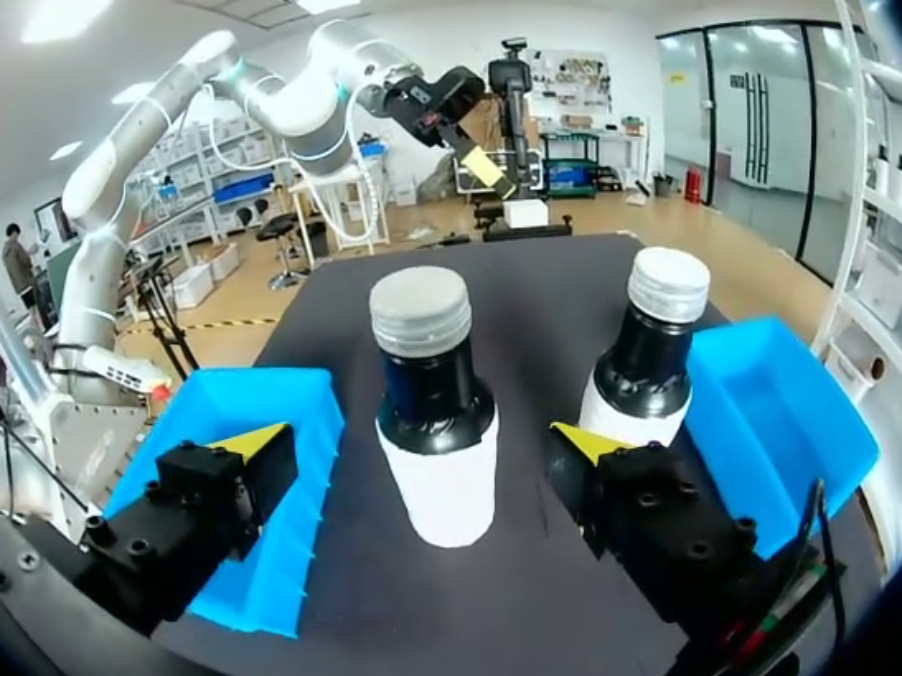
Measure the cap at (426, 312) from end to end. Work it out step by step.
Actual span ≈ 3.7 cm
Opposite edges: (370, 312), (470, 312)
Span in the image = 470 - 370 = 100 px
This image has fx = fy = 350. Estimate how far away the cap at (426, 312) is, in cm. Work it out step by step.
Depth = focal length × actual span / span in the image = 350 × 3.7 / 100 = 12.9 cm
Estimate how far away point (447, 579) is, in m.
0.188
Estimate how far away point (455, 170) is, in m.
3.838
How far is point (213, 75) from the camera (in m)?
0.485
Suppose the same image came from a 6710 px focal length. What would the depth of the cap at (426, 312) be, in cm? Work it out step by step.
Depth = focal length × actual span / span in the image = 6710 × 3.7 / 100 = 248.3 cm
